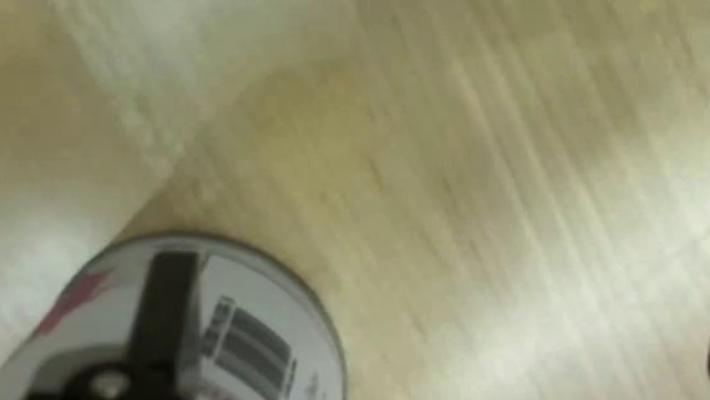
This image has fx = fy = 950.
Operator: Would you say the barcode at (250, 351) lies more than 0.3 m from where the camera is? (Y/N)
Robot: N.
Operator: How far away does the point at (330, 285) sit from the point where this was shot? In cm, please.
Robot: About 21.9 cm.
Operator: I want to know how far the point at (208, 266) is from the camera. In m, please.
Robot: About 0.203 m.
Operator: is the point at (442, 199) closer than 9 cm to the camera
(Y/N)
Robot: N.
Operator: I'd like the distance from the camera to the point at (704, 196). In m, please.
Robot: About 0.208 m.
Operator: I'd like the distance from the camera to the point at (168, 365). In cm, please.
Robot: About 12.3 cm.
